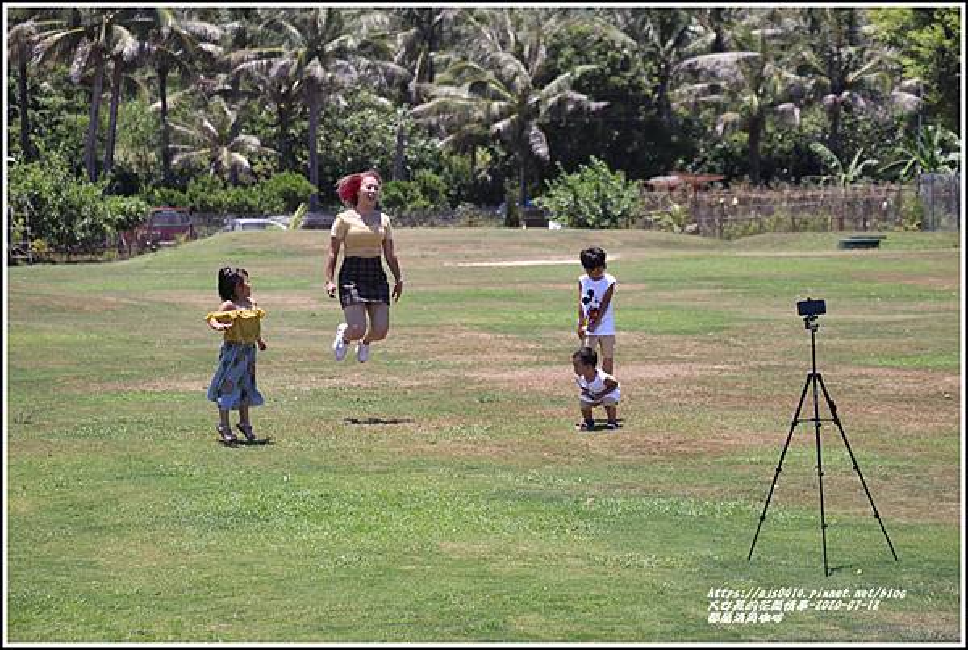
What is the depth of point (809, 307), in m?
11.98
